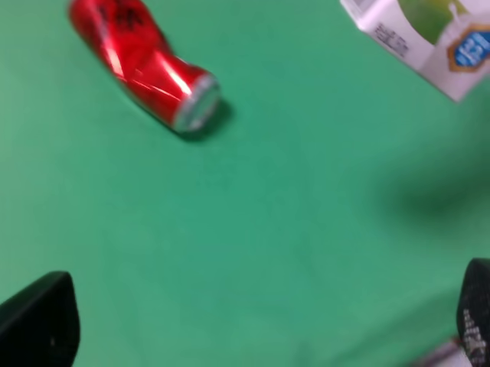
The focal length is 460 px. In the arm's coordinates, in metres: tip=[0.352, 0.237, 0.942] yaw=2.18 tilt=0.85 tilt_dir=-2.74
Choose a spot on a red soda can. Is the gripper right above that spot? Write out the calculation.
Red soda can: at (142, 61)
Where the gripper would land: (182, 358)
Error right in the picture: about -0.044 m
Error up in the picture: about 0.208 m
Picture right, in the arm's axes = (cos(yaw), sin(yaw)) = (cos(2.18), sin(2.18)) = (-0.572, 0.820)
Picture up, in the arm's axes = (-sin(yaw), cos(yaw)) = (-0.820, -0.572)
Move = error right * picture right + error up * picture up = -0.044 * (-0.572, 0.820) + 0.208 * (-0.820, -0.572) = (-0.145, -0.155) m
Goal = tip + move = (0.352, 0.237) + (-0.145, -0.155) = (0.207, 0.082) m
Distance to move = sqrt((-0.145)^2 + (-0.155)^2) = 0.212 m
Lined up (within 0.02 m)? 0.212 >= 0.02, so no
